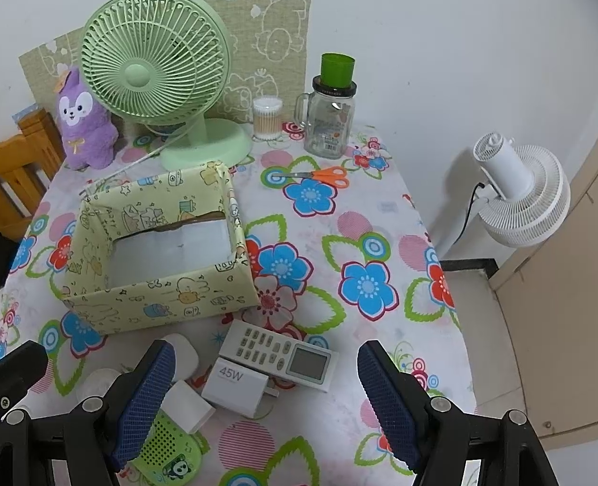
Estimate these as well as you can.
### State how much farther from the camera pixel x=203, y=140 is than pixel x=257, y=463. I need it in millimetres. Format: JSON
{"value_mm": 258}

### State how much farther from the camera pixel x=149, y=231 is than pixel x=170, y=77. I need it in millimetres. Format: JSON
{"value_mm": 95}

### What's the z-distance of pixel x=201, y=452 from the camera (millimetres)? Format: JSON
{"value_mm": 231}

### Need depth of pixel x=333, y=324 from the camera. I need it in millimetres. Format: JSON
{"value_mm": 334}

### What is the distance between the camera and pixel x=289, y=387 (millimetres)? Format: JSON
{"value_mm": 286}

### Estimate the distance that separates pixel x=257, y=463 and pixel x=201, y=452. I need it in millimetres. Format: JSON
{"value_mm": 60}

